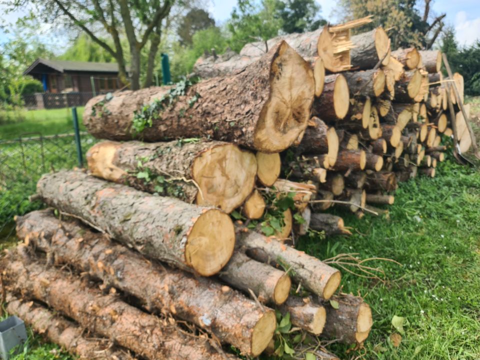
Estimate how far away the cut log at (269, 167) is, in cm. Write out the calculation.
Edges: (268, 153), (268, 186)
Physical size ≈ 30.6 cm
Size in pixels = 186 − 153 = 33 px
Focal length ≈ 350 px
Distance from the camera = focal length × physical size ÷ size in pixels = 350 × 30.6 ÷ 33 = 324.5 cm
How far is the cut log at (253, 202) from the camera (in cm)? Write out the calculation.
Edges: (263, 197), (246, 217)
Physical size ≈ 23.3 cm
Size in pixels = √((263 − 246)² + (217 − 197)²) = 26 px
Distance from the camera = focal length × physical size ÷ size in pixels = 350 × 23.3 ÷ 26 = 313.7 cm
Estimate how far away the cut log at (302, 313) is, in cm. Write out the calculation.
Edges: (279, 307), (324, 326)
Physical size ≈ 32.4 cm
Size in pixels = √((324 − 279)² + (326 − 307)²) = 49 px
Distance from the camera = focal length × physical size ÷ size in pixels = 350 × 32.4 ÷ 49 = 231.4 cm
